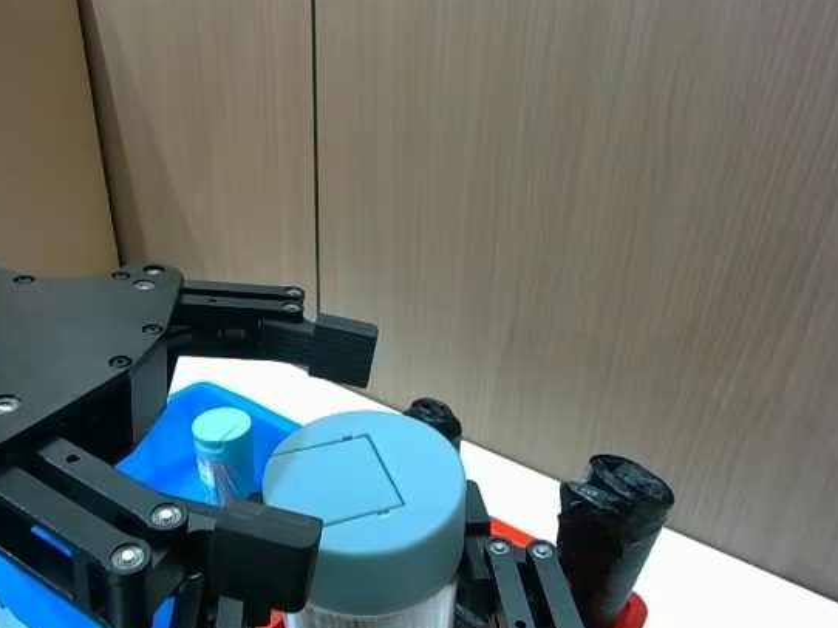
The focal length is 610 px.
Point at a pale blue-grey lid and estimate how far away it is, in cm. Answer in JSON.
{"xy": [378, 475], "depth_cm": 13.4}
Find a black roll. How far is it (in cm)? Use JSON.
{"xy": [616, 511], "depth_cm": 32.2}
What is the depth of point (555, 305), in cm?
52.4
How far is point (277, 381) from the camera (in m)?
0.738
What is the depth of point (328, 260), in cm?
67.8
